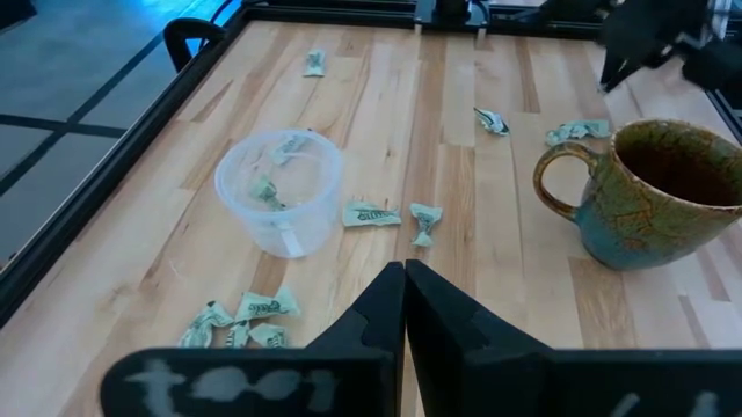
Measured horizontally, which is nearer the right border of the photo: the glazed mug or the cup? The glazed mug
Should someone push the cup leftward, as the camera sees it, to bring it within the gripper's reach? No
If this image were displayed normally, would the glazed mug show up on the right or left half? Right
